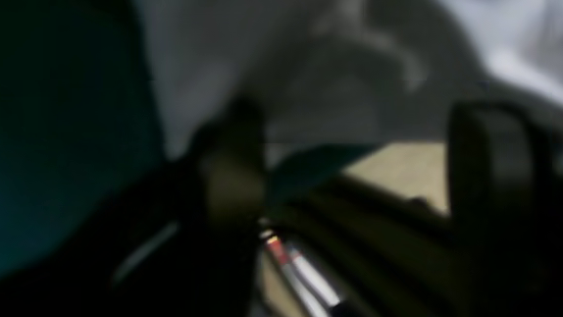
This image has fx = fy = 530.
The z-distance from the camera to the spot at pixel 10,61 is 12 cm.
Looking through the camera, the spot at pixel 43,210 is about 13 cm away.
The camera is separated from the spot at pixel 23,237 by 13 cm.
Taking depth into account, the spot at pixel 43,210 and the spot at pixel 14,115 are 2 cm apart.
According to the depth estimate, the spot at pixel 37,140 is 13 cm from the camera.
